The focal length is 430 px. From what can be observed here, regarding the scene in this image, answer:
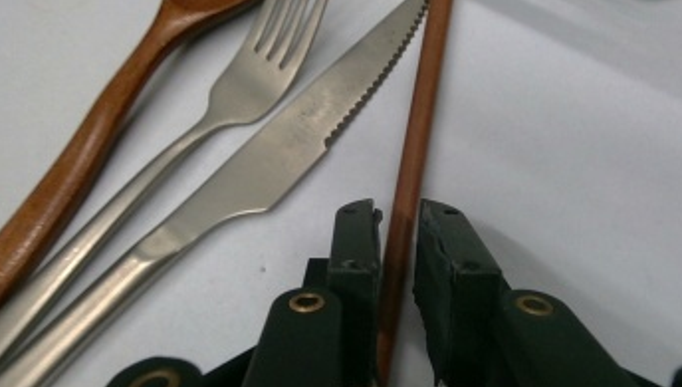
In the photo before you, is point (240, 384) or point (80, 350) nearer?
point (240, 384)

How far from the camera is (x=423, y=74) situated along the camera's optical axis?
0.130 meters

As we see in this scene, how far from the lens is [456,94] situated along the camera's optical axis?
129 mm

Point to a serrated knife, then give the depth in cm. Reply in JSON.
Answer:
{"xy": [280, 163], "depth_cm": 12.7}

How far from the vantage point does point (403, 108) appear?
0.425 feet

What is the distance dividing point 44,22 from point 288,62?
0.329ft

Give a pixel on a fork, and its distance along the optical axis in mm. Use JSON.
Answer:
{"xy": [260, 54], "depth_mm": 141}

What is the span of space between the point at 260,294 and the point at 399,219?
4.2 cm

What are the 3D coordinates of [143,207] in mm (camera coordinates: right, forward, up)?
(-59, 131, -4)

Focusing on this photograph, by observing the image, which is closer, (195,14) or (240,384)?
(240,384)

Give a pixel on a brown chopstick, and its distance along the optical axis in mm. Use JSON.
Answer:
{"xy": [415, 151], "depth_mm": 122}

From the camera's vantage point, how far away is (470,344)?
69 mm

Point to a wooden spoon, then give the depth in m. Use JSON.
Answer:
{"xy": [102, 133], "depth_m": 0.133}

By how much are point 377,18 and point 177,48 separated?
0.069m

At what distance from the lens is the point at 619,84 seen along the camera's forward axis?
4.85 inches

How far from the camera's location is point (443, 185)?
11.9 centimetres

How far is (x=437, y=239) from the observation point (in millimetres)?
79

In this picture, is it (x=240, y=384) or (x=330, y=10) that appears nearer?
(x=240, y=384)

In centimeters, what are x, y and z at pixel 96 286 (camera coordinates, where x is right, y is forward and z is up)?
(-6.7, 11.9, -2.6)

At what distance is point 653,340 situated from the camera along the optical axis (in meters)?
0.097

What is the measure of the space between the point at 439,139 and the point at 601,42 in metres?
0.060
